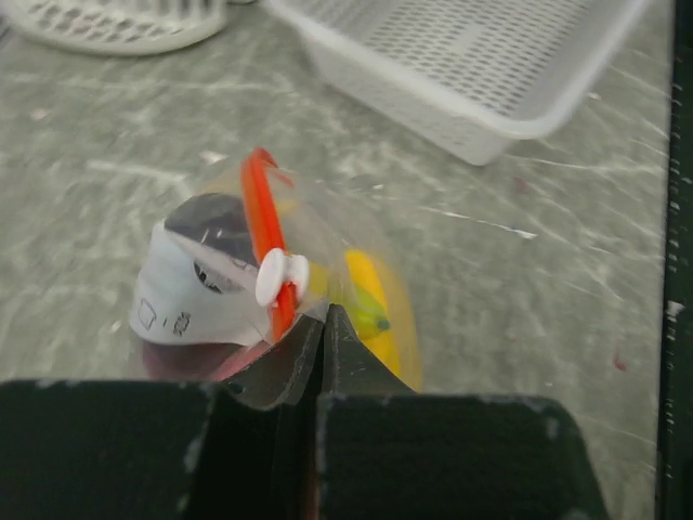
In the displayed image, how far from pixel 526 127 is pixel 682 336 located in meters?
0.22

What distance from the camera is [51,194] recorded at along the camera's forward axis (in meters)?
0.40

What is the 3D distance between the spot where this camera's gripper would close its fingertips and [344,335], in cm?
3.9

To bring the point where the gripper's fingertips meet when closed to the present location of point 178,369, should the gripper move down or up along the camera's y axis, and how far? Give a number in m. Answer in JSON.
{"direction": "down", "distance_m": 0.022}

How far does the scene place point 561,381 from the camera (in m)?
0.33

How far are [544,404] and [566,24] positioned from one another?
0.55 m

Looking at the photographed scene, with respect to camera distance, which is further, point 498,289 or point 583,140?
point 583,140

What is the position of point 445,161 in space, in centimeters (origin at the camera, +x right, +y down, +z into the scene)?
(9.5, -9.5, 40.1)

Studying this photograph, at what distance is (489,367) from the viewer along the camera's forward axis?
0.33m

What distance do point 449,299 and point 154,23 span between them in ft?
1.36

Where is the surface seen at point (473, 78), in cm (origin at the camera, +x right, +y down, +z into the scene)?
(13.2, -18.9, 43.2)

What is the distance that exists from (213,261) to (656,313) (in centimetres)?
36.4

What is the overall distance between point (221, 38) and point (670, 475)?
569 mm

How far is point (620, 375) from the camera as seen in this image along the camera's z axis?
0.33 m

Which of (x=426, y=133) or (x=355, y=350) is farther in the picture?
(x=426, y=133)

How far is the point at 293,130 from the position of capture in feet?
1.37

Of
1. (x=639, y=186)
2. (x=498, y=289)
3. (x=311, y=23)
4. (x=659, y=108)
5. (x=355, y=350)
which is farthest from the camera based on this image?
(x=659, y=108)

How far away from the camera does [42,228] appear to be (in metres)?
0.38

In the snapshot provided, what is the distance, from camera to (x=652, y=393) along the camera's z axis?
1.058 ft

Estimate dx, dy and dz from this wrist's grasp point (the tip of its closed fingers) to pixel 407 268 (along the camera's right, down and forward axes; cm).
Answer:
(5.9, -1.3, 21.4)

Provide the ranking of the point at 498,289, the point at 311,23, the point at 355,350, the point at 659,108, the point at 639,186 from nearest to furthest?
the point at 355,350
the point at 311,23
the point at 498,289
the point at 639,186
the point at 659,108

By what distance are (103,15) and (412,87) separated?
377mm

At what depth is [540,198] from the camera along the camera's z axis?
15.16 inches

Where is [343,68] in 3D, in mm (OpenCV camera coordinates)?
(-1, -175, 382)

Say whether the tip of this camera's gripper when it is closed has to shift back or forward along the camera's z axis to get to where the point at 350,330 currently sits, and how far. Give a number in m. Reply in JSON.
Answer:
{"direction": "back", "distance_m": 0.035}

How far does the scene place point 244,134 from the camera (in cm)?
41.7

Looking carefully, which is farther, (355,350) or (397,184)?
(397,184)
